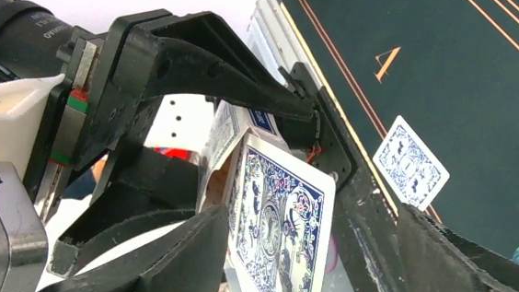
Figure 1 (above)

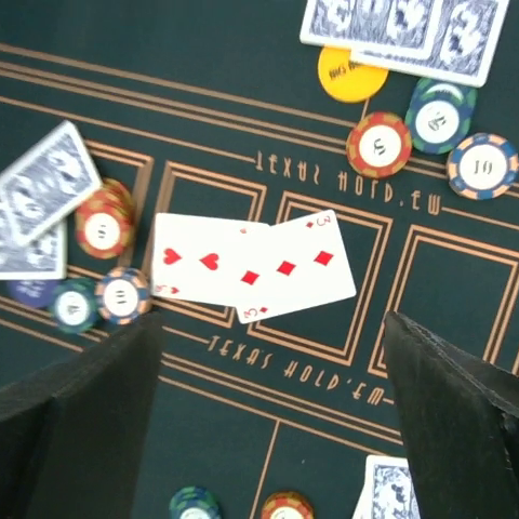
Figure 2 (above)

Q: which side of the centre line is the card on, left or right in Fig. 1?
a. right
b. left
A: a
